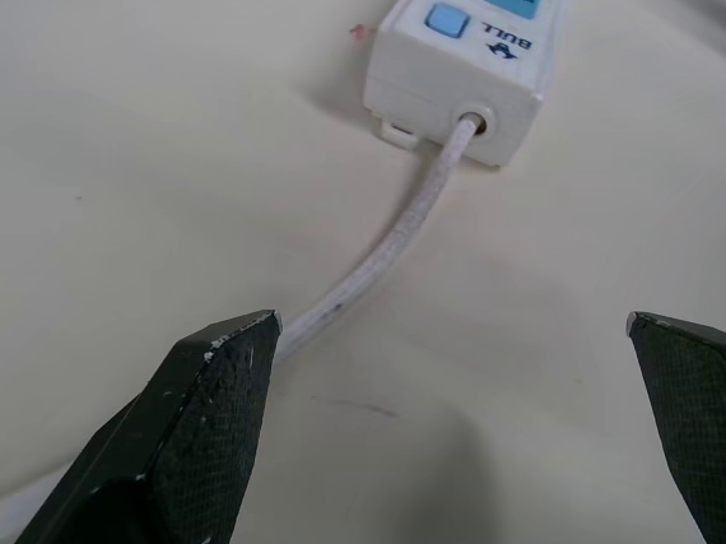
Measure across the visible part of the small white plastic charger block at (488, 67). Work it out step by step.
True size ~ 5.8 cm
Edges: (374, 47), (551, 78)
Size in the image = sqrt((551 - 374)**2 + (78 - 47)**2) = 180 px
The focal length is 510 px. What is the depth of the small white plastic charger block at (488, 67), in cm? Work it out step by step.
Distance = focal length * true size / size in the image = 510 * 5.8 / 180 = 16.4 cm
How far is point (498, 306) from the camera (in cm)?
14.4
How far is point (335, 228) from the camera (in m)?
0.147
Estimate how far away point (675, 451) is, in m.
0.085
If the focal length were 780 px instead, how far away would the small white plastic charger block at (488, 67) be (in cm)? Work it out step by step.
Distance = focal length * true size / size in the image = 780 * 5.8 / 180 = 25.1 cm
